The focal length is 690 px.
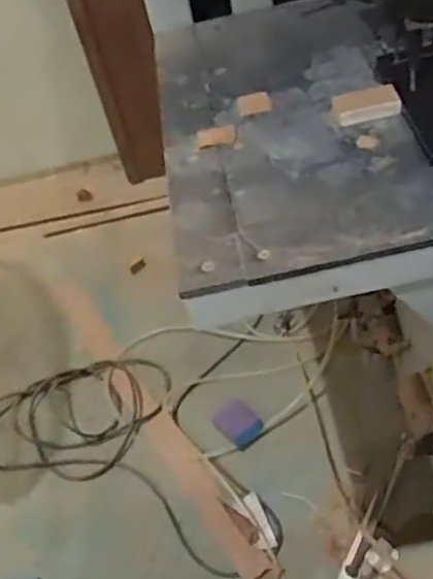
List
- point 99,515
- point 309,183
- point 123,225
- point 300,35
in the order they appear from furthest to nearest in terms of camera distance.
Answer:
point 123,225 > point 99,515 > point 300,35 > point 309,183

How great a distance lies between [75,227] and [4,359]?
501mm

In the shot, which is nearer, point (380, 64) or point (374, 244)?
point (374, 244)

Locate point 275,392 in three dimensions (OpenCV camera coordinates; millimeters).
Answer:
(125, 217, 1435)

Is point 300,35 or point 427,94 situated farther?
point 300,35

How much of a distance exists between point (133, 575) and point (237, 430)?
1.094 ft

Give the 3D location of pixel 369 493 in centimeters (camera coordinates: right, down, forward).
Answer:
(28.5, 38.0, 125.7)

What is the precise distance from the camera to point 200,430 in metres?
1.40

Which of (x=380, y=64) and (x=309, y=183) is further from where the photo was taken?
(x=380, y=64)

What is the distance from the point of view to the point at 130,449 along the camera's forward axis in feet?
4.63

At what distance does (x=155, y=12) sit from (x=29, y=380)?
0.90 meters

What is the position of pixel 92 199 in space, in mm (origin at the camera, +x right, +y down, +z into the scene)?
(-367, -265, 2086)

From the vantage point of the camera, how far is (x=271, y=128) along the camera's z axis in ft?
2.55

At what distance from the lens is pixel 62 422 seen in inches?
56.54

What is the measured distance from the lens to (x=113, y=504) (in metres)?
1.34

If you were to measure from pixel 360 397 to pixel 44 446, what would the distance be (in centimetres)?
66.3

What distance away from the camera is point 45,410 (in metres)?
1.48

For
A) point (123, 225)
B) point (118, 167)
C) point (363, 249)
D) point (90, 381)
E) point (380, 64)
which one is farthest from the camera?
point (118, 167)

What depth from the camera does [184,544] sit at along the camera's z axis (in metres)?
1.26

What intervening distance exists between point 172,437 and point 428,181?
893 mm

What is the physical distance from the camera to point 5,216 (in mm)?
2075

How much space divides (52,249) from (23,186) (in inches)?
11.60

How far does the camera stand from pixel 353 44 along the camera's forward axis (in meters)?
0.88
